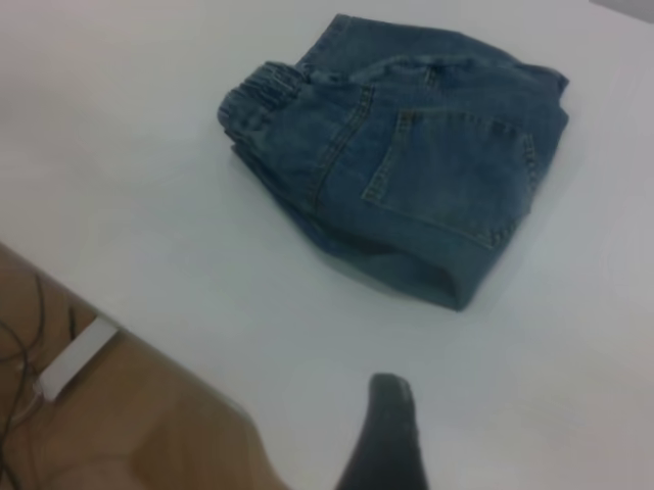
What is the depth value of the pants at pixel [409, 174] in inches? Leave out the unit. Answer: 20.3
